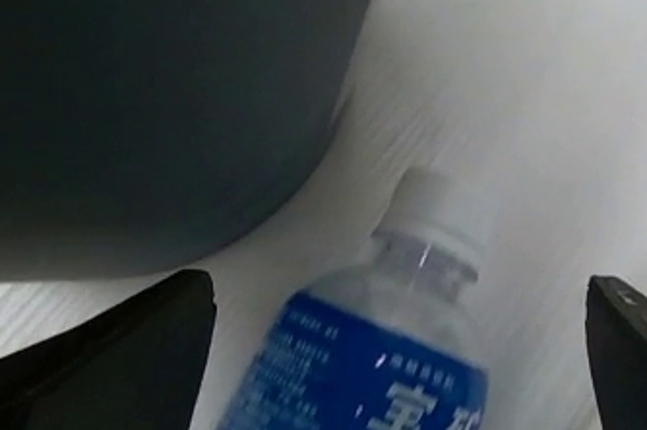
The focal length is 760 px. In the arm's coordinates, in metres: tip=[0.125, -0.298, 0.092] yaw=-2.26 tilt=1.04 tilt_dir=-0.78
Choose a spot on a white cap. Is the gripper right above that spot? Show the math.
White cap: pixel (436, 212)
Going straight down, the gripper lands at: (361, 268)
Offset right in the picture ~ 0.023 m
Offset up in the picture ~ 0.018 m
Picture right, in the arm's axes = (cos(yaw), sin(yaw)) = (cos(-2.26), sin(-2.26)) = (-0.636, -0.772)
Picture up, in the arm's axes = (-sin(yaw), cos(yaw)) = (0.772, -0.636)
Move = offset right * picture right + offset up * picture up = 0.023 * (-0.636, -0.772) + 0.018 * (0.772, -0.636) = (-0.001, -0.029) m
Goal = tip + move = (0.125, -0.298) + (-0.001, -0.029) = (0.124, -0.327) m
Length of the move = sqrt((-0.001)**2 + (-0.029)**2) = 0.029 m
Lined up (within 0.02 m)? 0.029 >= 0.02, so no
